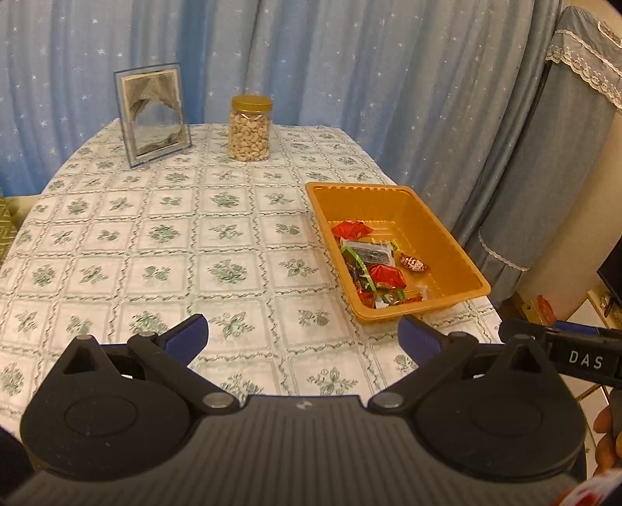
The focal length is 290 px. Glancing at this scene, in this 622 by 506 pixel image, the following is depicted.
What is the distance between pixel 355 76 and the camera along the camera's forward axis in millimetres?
852

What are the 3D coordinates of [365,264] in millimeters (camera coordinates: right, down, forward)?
(89, 26, 413)

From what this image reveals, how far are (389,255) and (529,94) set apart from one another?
1212mm

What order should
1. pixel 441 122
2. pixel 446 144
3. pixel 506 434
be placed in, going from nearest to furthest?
pixel 506 434 < pixel 441 122 < pixel 446 144

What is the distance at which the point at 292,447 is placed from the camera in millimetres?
46

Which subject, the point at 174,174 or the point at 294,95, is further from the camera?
the point at 294,95

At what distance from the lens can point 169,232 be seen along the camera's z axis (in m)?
0.425

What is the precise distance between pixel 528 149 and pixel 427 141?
49.0cm

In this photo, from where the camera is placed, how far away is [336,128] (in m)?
0.916

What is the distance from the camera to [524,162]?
0.973m

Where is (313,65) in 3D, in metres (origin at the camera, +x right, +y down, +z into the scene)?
(0.031, -0.577, 0.797)

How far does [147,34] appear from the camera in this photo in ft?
1.943

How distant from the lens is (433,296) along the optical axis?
0.405 meters

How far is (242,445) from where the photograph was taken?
4.6cm

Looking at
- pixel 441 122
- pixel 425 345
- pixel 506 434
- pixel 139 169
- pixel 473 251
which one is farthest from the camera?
pixel 473 251

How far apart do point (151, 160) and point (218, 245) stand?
1.066 ft

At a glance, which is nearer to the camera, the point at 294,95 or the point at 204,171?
the point at 204,171

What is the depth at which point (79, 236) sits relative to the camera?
38.0cm

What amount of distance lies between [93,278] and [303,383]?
315 mm

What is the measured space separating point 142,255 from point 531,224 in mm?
1423

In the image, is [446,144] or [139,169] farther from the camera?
[446,144]

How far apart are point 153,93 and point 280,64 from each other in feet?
1.536

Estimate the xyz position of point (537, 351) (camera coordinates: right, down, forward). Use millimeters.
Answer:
(76, 34, 67)
